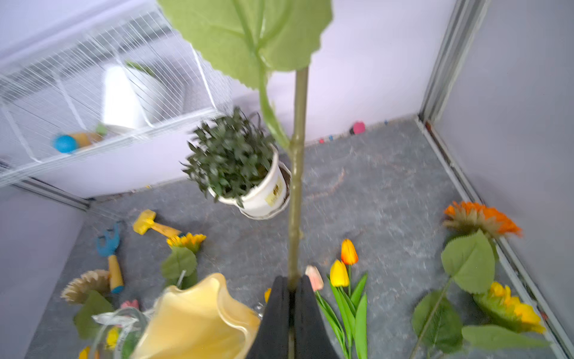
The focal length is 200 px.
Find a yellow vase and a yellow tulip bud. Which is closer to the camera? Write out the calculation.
Yellow vase: at (202, 324), depth: about 28.5 cm
Yellow tulip bud: at (339, 275), depth: about 38.8 cm
Comparison: 28.5 < 38.8
Closer to the camera: yellow vase
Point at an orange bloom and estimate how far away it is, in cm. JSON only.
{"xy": [349, 257], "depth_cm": 40.0}
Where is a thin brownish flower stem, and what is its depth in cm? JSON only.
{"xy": [443, 292], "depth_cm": 34.7}
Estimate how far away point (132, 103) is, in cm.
30.8
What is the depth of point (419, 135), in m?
0.528
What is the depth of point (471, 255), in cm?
32.6
